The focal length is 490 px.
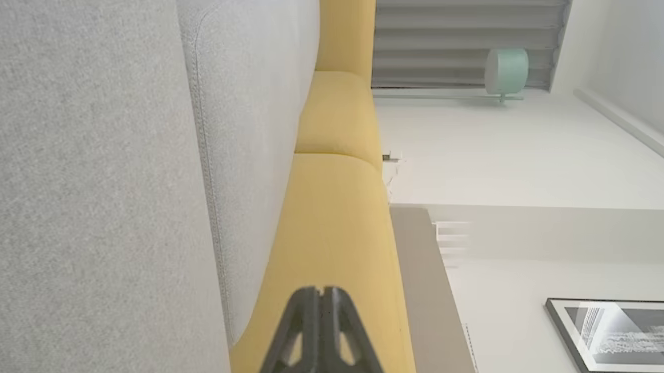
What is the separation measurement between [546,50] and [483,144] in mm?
1430

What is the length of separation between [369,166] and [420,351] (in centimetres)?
69.5

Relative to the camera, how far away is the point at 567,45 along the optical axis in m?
3.764

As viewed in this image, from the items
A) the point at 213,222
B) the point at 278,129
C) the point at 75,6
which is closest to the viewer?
the point at 75,6

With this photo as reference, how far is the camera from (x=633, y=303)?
1946 millimetres

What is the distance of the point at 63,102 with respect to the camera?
0.227m

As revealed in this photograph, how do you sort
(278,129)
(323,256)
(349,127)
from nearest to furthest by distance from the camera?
(278,129) < (323,256) < (349,127)

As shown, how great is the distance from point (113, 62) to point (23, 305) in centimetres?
14.7

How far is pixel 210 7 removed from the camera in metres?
0.683

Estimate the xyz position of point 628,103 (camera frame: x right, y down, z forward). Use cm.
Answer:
(193.3, -53.5, 333.3)

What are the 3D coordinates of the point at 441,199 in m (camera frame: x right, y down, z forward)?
(0.486, 0.062, 2.222)

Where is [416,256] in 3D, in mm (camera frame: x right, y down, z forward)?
(312, 261, 1812)

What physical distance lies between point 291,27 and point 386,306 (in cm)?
79.7

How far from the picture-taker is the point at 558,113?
134.84 inches

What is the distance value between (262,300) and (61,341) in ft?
2.718

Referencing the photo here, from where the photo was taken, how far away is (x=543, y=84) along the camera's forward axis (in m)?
3.908

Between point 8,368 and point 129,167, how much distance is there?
138mm

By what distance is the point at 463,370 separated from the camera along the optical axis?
129.3cm

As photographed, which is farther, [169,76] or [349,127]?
[349,127]

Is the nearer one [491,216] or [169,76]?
[169,76]

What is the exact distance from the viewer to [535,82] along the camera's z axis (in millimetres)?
3901

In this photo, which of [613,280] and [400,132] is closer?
[613,280]

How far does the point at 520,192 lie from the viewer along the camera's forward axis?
2.310 metres
